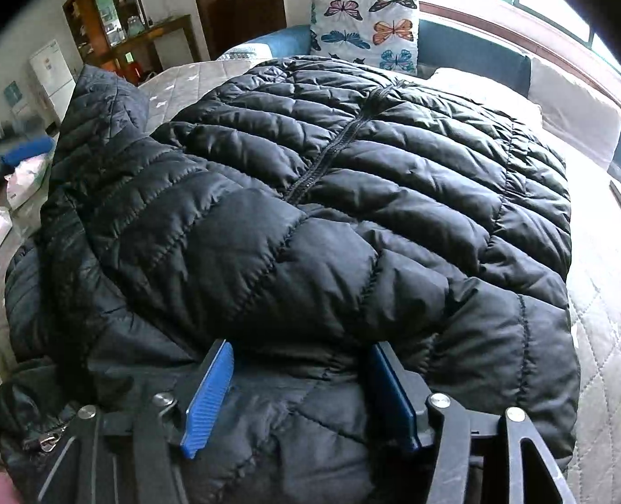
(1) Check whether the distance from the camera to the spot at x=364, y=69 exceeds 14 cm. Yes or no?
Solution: Yes
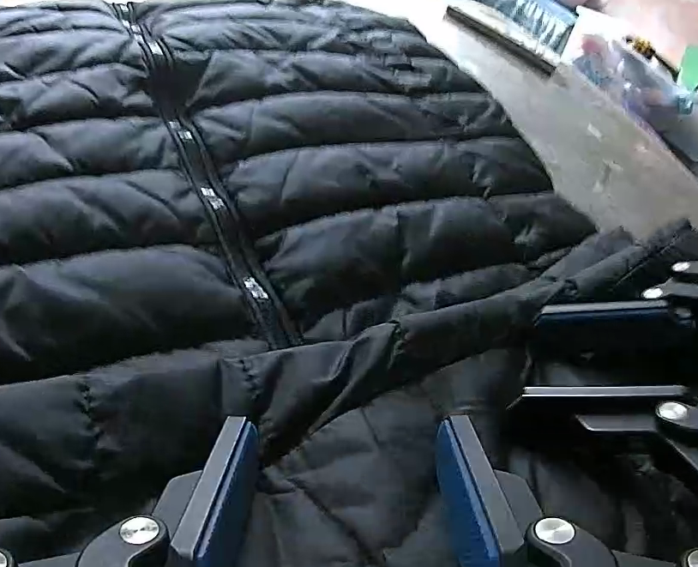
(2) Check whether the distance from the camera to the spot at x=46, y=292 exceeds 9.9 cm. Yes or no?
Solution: Yes
